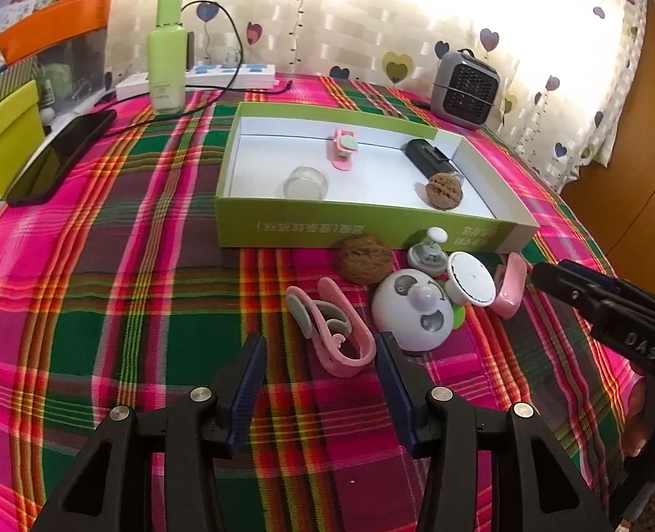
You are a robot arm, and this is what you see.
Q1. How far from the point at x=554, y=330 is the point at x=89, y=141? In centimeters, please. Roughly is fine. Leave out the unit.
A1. 46

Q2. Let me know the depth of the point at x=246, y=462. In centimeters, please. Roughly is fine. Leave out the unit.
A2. 9

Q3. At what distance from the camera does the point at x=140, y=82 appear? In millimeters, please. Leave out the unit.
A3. 289

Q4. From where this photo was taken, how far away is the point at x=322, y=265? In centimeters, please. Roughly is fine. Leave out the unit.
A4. 16

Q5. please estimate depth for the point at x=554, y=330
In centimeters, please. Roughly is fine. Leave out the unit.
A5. 17

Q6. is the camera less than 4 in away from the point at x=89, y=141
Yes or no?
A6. no

